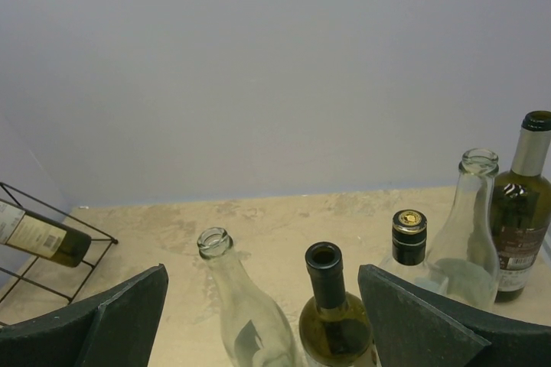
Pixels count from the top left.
**Question:** how far is the green labelled bottle at pixel [334, 326] off the gripper centerline, left or right? [centimeters]
**Answer:** 6.4 to the right

**Question:** Forward gap along the gripper's pointing direction between gripper tips and the green labelled bottle at pixel [334, 326]? [centimeters]
**Answer:** 5.2

